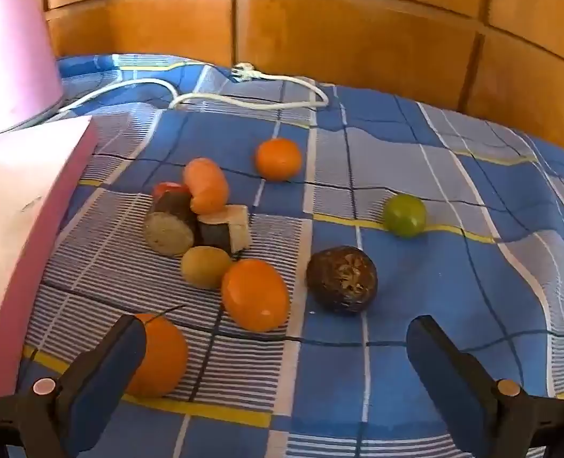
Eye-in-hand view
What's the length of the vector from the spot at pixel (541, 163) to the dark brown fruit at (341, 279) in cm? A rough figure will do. Approx. 41 centimetres.
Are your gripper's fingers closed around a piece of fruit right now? No, they're open.
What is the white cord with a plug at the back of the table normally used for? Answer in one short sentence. It is used to connect an electrical device to a power outlet.
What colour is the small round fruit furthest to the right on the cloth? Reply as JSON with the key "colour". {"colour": "green"}
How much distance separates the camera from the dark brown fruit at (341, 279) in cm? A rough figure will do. Approx. 17 centimetres.
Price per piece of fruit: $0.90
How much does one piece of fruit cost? $0.90
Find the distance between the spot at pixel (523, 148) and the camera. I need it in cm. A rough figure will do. Approx. 38 centimetres.
